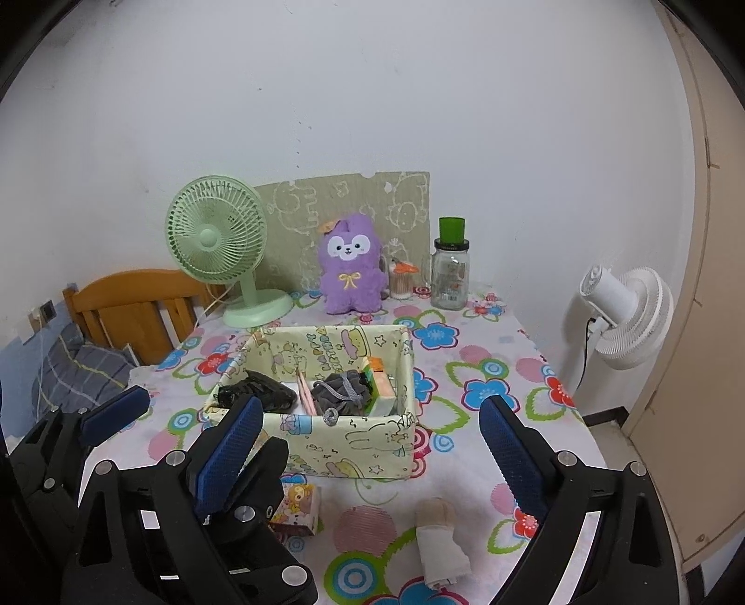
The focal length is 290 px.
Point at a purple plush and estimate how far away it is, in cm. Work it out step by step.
Position in the image: (353, 282)
Endpoints: (320, 265), (379, 262)
Apparent size = sqrt((379 - 320)^2 + (265 - 262)^2) = 59 px
Real size: about 12.7 cm
Distance = focal length * real size / apparent size = 290 * 12.7 / 59 = 62.4 cm
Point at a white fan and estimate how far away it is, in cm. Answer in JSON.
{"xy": [611, 334], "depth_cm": 54.5}
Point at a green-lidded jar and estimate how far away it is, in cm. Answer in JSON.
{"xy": [451, 263], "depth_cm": 54.1}
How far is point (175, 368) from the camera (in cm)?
44.9
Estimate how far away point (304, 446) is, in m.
0.23
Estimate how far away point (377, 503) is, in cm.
23.8
